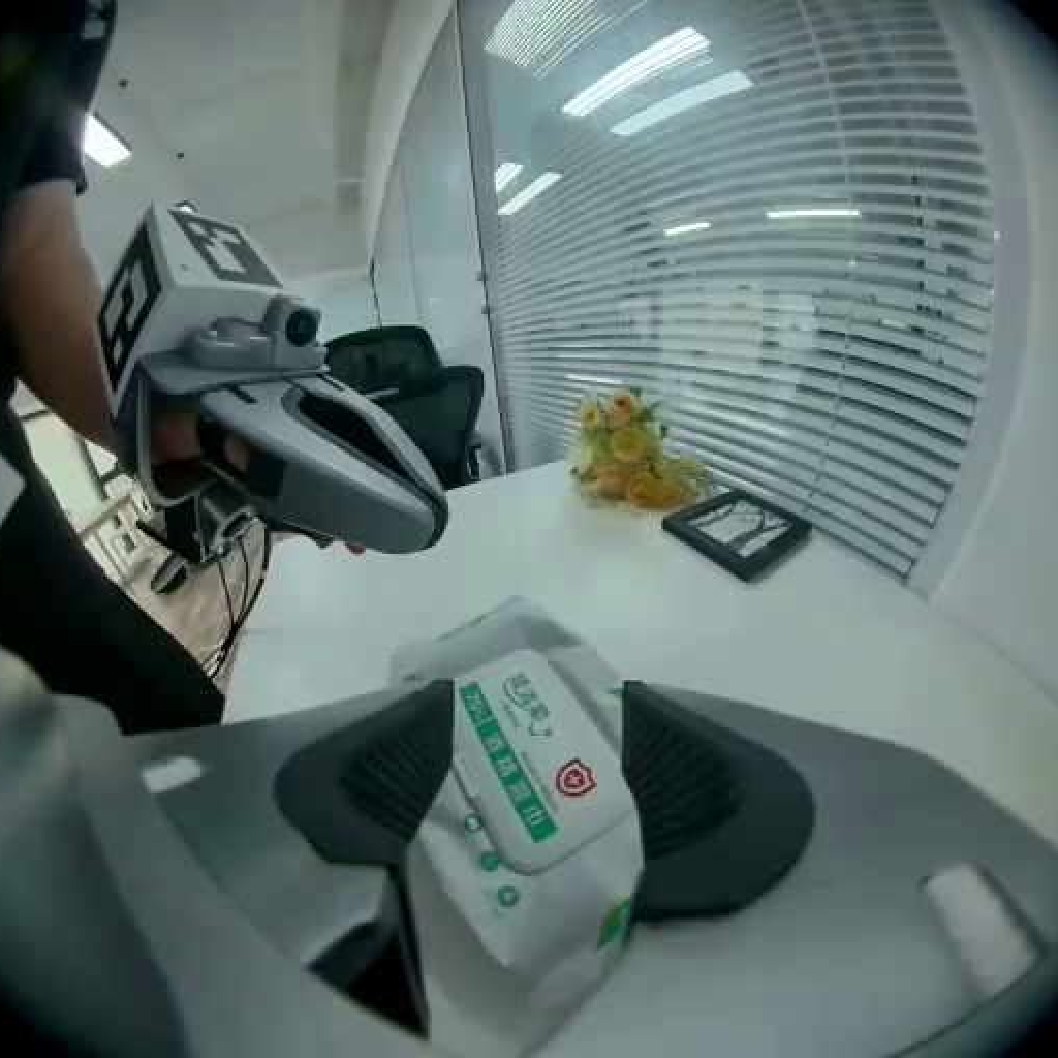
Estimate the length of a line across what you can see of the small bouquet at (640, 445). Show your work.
Real size ≈ 13.3 cm
Endpoints: (635, 505), (645, 405)
Apparent size = sqrt((645 - 635)^2 + (505 - 405)^2) = 100 px
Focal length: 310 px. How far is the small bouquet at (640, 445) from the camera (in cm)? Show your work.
Distance from the camera = focal length * real size / apparent size = 310 * 13.3 / 100 = 41.2 cm
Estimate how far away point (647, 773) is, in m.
0.076
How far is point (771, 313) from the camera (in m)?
0.297
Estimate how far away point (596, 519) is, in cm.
38.9
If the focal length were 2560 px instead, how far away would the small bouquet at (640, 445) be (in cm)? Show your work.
Distance from the camera = focal length * real size / apparent size = 2560 * 13.3 / 100 = 340.5 cm
